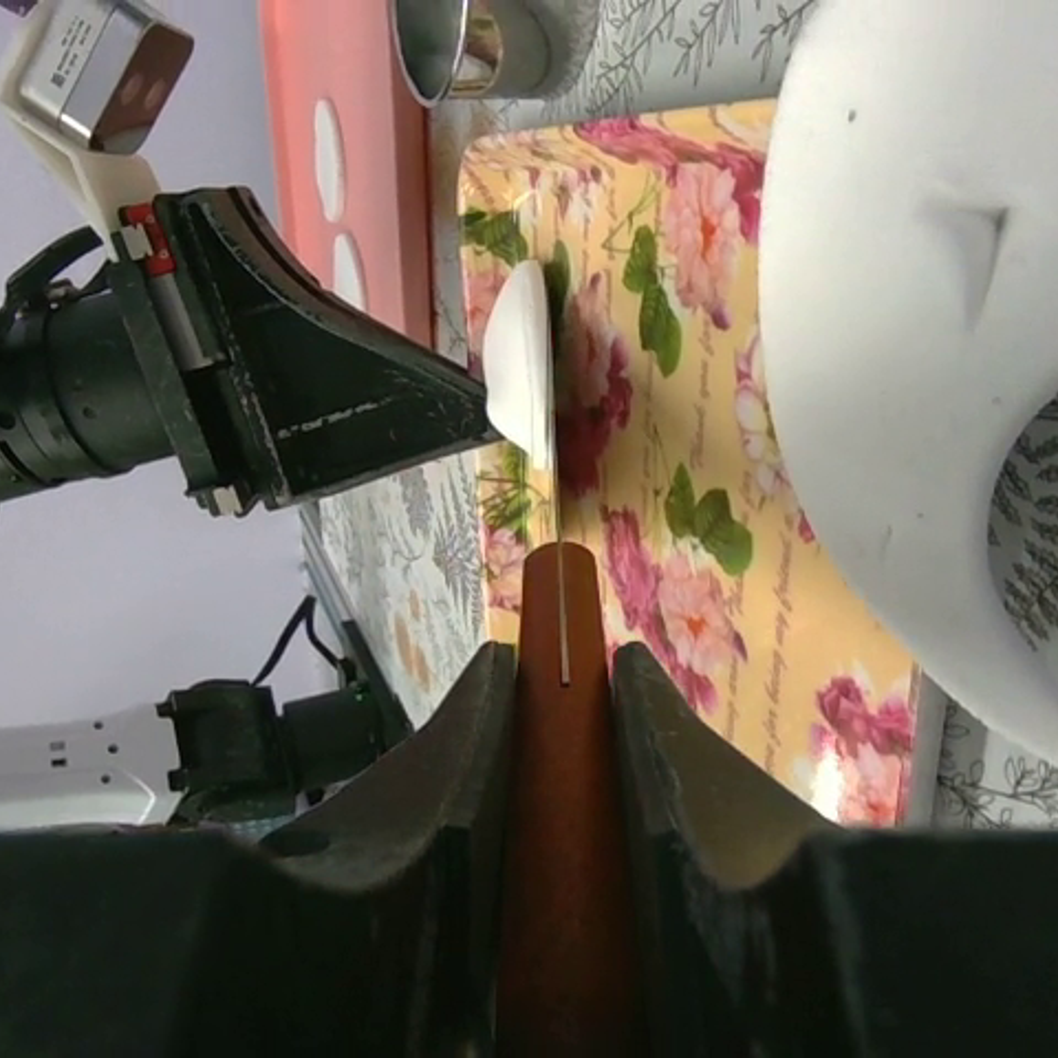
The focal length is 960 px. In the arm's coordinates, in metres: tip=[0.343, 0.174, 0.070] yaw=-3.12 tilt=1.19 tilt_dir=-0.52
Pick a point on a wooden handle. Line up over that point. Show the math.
Wooden handle: at (567, 1012)
Where the gripper would land: (568, 657)
Offset right in the picture ≈ 0.062 m
Offset up in the picture ≈ 0.001 m
Picture right, in the arm's axes = (cos(yaw), sin(yaw)) = (cos(-3.12), sin(-3.12)) = (-1.000, -0.022)
Picture up, in the arm's axes = (-sin(yaw), cos(yaw)) = (0.022, -1.000)
Move = offset right · picture right + offset up · picture up = 0.062 · (-1.000, -0.022) + 0.001 · (0.022, -1.000) = (-0.062, -0.002) m
Goal = tip + move = (0.343, 0.174) + (-0.062, -0.002) = (0.281, 0.172) m
Length of the move = √((-0.062)² + (-0.002)²) = 0.062 m
Lined up already (within 0.02 m)? 0.062 ≥ 0.02, so no
